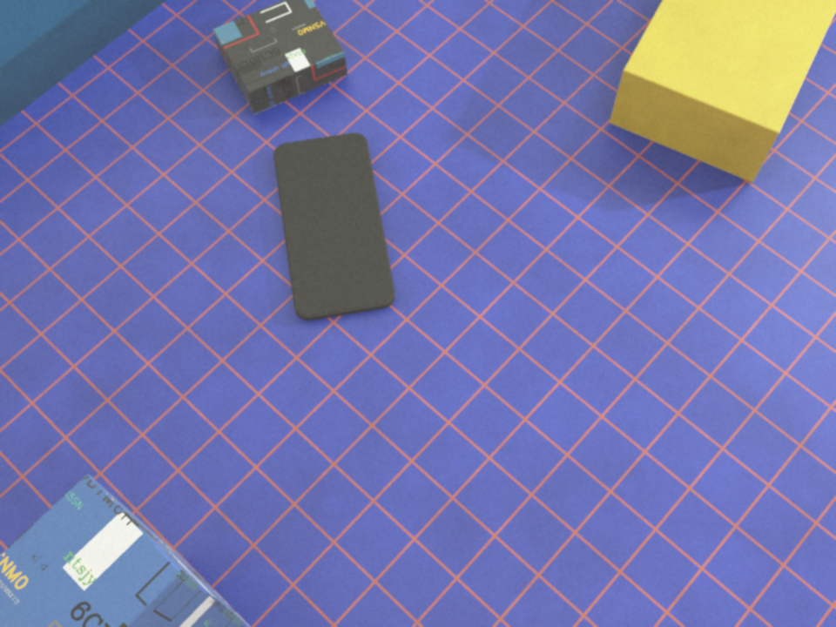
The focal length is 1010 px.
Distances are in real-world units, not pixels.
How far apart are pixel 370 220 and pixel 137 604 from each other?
371 millimetres

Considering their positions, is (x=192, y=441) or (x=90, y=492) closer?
(x=90, y=492)

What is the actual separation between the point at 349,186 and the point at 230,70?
0.501 ft

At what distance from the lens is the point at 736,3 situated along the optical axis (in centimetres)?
76.2

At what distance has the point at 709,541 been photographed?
0.658m

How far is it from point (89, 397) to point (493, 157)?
349 millimetres

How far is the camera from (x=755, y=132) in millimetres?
724

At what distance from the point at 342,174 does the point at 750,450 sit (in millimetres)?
356

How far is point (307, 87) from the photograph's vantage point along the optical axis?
0.809 meters

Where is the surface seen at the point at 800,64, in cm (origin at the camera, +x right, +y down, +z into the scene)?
(27.9, -18.2, 73.7)

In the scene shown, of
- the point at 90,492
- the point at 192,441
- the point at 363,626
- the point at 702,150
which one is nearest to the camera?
the point at 90,492

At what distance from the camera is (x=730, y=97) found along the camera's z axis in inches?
28.55

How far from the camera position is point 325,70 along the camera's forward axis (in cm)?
80.3

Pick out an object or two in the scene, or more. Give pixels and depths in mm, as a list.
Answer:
- phone (333,227): 751 mm

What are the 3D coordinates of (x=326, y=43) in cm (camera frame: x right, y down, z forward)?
(-7.3, -21.4, 79.8)

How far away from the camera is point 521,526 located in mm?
664

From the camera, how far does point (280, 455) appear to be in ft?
2.252

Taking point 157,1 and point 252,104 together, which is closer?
point 252,104
